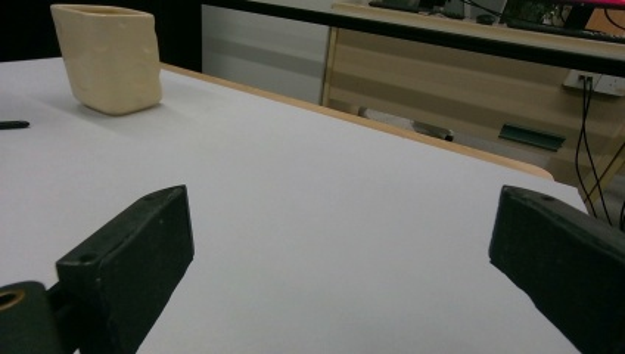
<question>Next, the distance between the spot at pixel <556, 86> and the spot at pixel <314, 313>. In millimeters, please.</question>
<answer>About 1374 mm.</answer>
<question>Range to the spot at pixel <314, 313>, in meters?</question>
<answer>I'd say 0.177 m.</answer>
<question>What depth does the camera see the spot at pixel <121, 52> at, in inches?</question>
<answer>It's 13.8 in away.</answer>
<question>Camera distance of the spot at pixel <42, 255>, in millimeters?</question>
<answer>Depth: 189 mm.</answer>
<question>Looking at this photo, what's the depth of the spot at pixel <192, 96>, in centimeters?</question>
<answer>It's roughly 47.5 cm from the lens.</answer>
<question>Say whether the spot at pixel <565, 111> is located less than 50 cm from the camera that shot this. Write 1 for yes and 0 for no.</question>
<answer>0</answer>
